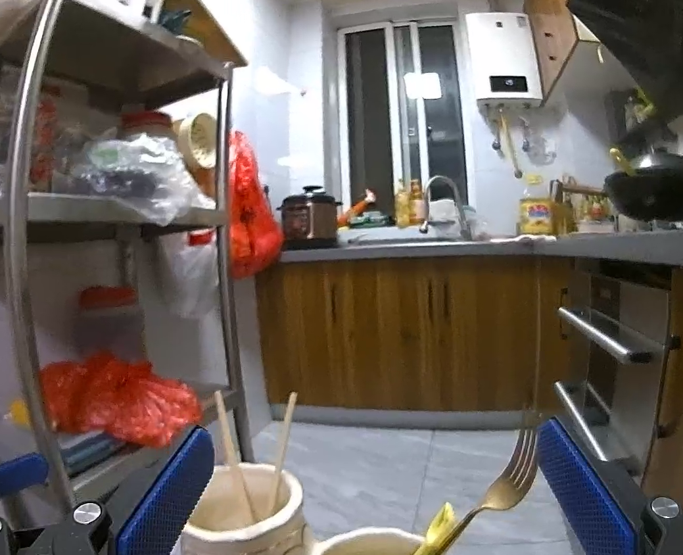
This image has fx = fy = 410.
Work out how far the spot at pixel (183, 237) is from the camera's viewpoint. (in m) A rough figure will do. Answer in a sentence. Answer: The estimated depth of the spot at pixel (183, 237) from the camera is 1.02 metres.
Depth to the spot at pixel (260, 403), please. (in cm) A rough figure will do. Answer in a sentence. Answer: From where the picture was taken, the spot at pixel (260, 403) is about 175 centimetres away.
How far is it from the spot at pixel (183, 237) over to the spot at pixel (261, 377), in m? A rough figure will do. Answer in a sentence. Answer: The direct distance between the spot at pixel (183, 237) and the spot at pixel (261, 377) works out to 0.95 metres.
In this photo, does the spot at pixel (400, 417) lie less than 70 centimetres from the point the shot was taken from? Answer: nope
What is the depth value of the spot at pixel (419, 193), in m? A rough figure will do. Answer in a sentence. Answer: The spot at pixel (419, 193) appears at a camera distance of 2.17 metres.
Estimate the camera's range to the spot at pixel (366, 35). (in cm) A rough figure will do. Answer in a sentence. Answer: The camera sees the spot at pixel (366, 35) at a depth of 226 centimetres.
